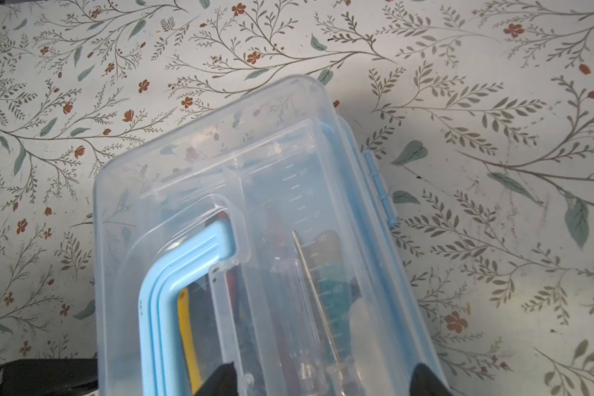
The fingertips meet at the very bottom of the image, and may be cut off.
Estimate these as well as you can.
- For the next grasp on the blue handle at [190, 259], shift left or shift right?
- My answer: left.
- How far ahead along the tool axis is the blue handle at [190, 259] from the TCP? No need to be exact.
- 5 centimeters more.
